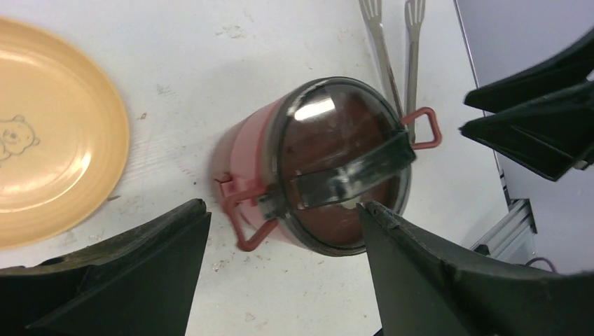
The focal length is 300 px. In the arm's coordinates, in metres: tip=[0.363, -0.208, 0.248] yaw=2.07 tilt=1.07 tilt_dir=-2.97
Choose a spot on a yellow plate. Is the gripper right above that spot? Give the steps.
Yellow plate: at (64, 129)
Where the gripper would land: (191, 202)
Offset right in the picture ≈ -0.124 m
Offset up in the picture ≈ 0.071 m
Picture right, in the arm's axes = (cos(yaw), sin(yaw)) = (cos(2.07), sin(2.07)) = (-0.479, 0.878)
Picture up, in the arm's axes = (-sin(yaw), cos(yaw)) = (-0.878, -0.479)
Move = offset right × picture right + offset up × picture up = -0.124 × (-0.479, 0.878) + 0.071 × (-0.878, -0.479) = (-0.003, -0.143) m
Target = tip + move = (0.363, -0.208) + (-0.003, -0.143) = (0.360, -0.351) m
Distance to move = √((-0.003)² + (-0.143)²) = 0.143 m
Lined up (within 0.02 m)? 0.143 ≥ 0.02, so no
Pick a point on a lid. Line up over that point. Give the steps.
Lid: at (345, 150)
Where the gripper would land: (191, 202)
Offset right in the picture ≈ 0.078 m
Offset up in the picture ≈ 0.042 m
Picture right, in the arm's axes = (cos(yaw), sin(yaw)) = (cos(2.07), sin(2.07)) = (-0.479, 0.878)
Picture up, in the arm's axes = (-sin(yaw), cos(yaw)) = (-0.878, -0.479)
Move = offset right × picture right + offset up × picture up = 0.078 × (-0.479, 0.878) + 0.042 × (-0.878, -0.479) = (-0.074, 0.048) m
Target = tip + move = (0.363, -0.208) + (-0.074, 0.048) = (0.289, -0.160) m
Distance to move = √((-0.074)² + 0.048²) = 0.088 m
Lined up to begin with (within 0.02 m)? 0.088 ≥ 0.02, so no
